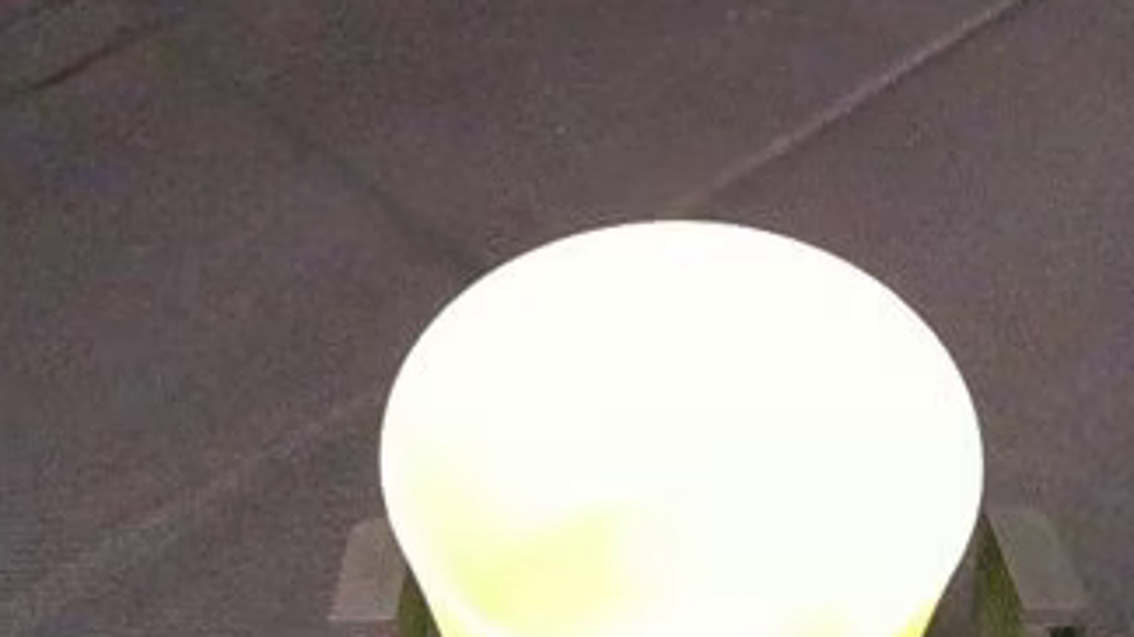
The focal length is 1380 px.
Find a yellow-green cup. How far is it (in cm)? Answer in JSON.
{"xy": [680, 453], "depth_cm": 18.4}
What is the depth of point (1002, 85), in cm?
33.1
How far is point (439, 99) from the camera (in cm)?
33.4
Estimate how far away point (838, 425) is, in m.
0.172
